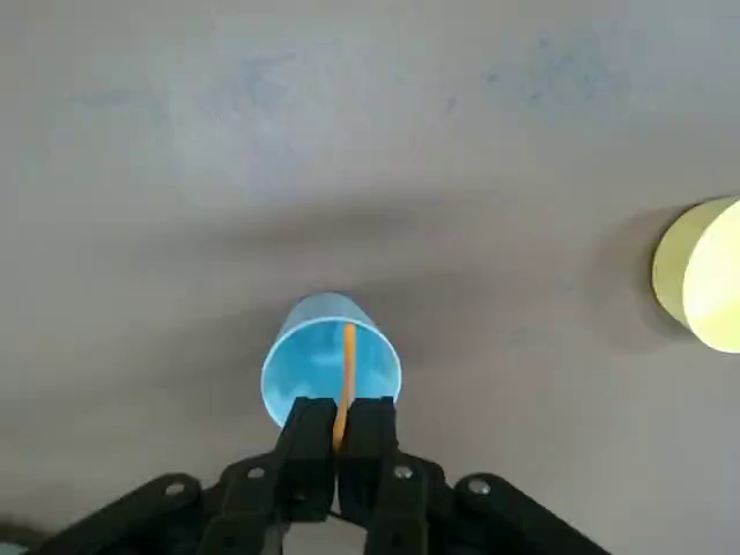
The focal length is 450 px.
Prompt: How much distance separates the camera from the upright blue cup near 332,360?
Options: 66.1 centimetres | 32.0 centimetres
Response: 32.0 centimetres

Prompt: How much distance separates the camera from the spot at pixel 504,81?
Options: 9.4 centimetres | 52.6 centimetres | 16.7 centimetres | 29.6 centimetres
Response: 29.6 centimetres

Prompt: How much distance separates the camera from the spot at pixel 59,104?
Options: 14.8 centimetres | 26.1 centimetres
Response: 26.1 centimetres

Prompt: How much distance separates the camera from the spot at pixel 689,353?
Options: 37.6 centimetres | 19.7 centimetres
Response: 37.6 centimetres

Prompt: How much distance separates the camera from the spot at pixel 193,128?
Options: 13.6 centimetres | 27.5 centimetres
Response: 27.5 centimetres

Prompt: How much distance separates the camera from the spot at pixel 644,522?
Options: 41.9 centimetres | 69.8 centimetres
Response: 41.9 centimetres

